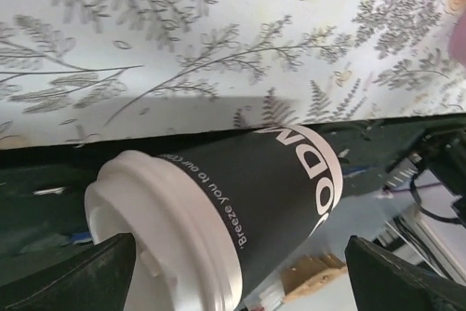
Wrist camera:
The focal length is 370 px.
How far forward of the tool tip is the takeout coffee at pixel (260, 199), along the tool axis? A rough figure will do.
about 2 cm
